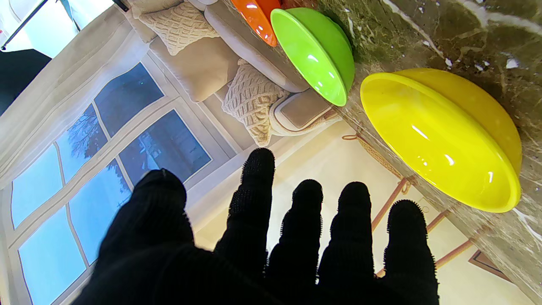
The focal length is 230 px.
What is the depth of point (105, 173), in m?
0.678
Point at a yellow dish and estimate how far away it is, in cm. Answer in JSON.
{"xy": [441, 122], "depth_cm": 21.5}
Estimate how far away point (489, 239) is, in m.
0.375
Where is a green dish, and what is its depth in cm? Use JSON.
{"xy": [311, 37], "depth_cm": 24.3}
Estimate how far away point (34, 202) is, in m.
0.721
